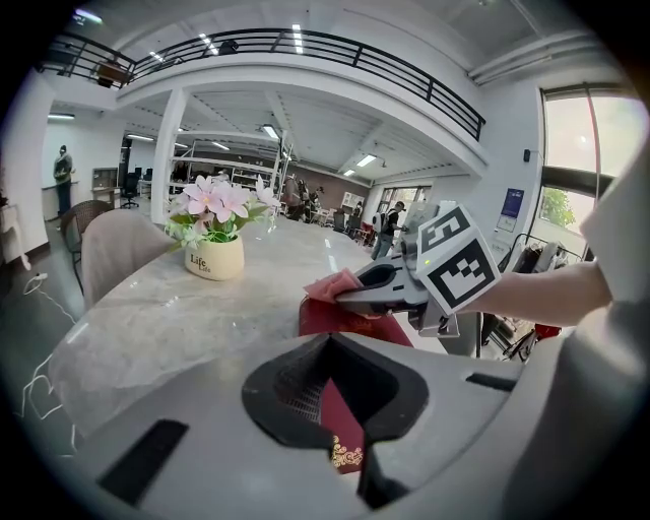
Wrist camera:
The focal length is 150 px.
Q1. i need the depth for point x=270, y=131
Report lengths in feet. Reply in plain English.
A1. 9.5 feet from the camera.

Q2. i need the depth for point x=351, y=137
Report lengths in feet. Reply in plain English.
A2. 9.9 feet from the camera.

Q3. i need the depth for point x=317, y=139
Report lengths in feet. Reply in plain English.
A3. 11.7 feet from the camera.

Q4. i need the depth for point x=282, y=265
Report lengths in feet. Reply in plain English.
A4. 1.3 feet from the camera.

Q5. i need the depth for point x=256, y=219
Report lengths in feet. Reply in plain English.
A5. 1.0 feet from the camera.

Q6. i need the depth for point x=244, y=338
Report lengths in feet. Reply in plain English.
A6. 0.6 feet from the camera.

